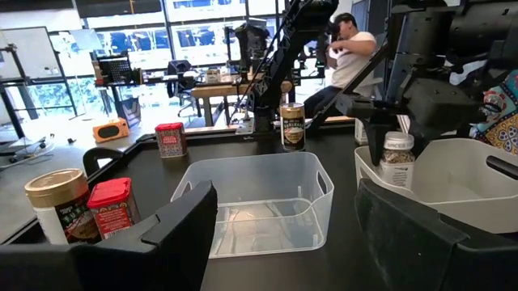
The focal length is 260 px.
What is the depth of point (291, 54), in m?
0.554
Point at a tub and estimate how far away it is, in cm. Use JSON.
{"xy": [469, 182], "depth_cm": 43.5}
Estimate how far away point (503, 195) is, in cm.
37.3
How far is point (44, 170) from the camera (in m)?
2.447
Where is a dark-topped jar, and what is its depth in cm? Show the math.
Location: (294, 125)
Opposite edges: (281, 126), (304, 126)
Size in pixels = 304 − 281 = 23 px
True size ≈ 5.9 cm
Distance from the camera = focal length × true size / size in pixels = 260 × 5.9 / 23 = 66.7 cm
